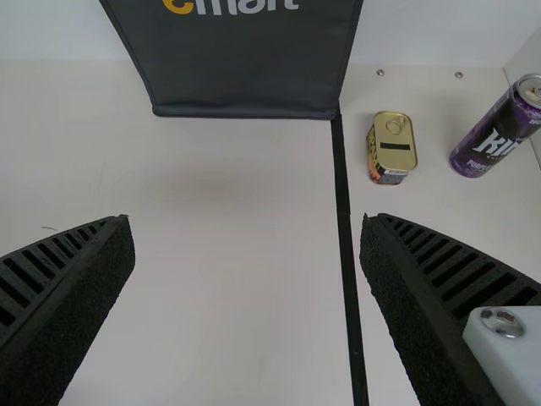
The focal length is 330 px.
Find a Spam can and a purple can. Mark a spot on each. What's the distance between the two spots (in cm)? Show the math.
Spam can: at (391, 149), depth ≈ 46.7 cm
Purple can: at (498, 131), depth ≈ 41.2 cm
Gap in the image plane ≈ 11.6 cm
Depth gap = 46.7 − 41.2 = 5.5 cm
Total distance = √(gap in the image plane² + depth gap²) = √(11.6² + 5.5²) = 12.8 cm
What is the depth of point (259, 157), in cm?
51.2
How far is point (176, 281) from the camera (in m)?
0.431
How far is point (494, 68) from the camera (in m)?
0.606
